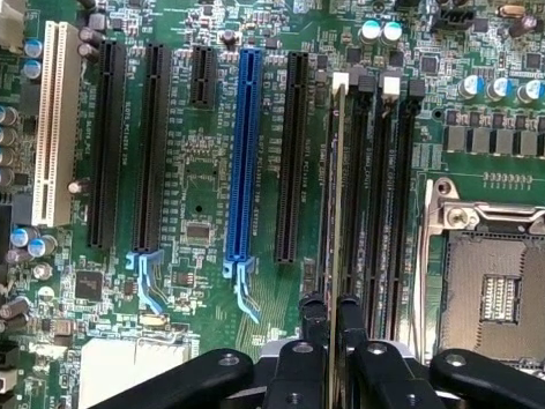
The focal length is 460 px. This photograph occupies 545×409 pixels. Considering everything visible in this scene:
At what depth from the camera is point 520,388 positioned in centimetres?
9.0

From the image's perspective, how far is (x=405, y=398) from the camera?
3.43 inches

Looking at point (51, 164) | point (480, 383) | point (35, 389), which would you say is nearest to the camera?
point (480, 383)

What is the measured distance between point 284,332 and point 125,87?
0.426 ft

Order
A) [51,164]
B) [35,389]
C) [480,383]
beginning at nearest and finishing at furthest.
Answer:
[480,383]
[51,164]
[35,389]

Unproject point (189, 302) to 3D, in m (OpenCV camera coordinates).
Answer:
(-0.036, 0.043, 0.205)

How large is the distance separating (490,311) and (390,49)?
123 mm

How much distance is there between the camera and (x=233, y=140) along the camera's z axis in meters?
0.195

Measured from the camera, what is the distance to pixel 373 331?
0.196 meters

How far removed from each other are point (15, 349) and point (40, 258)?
0.136 ft

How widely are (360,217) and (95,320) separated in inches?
4.99

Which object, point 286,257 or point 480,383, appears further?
point 286,257

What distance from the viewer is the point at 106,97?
19.5 centimetres

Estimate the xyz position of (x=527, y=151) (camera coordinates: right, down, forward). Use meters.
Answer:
(0.109, -0.022, 0.188)

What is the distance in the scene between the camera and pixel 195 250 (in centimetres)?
20.5

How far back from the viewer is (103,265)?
207mm

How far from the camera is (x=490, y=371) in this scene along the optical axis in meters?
0.097

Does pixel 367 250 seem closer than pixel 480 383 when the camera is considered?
No

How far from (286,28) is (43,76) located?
0.105 metres

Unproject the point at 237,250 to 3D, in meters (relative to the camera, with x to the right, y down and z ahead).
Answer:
(-0.015, 0.019, 0.196)

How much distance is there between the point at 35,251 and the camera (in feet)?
0.658

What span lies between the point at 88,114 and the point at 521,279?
0.670ft
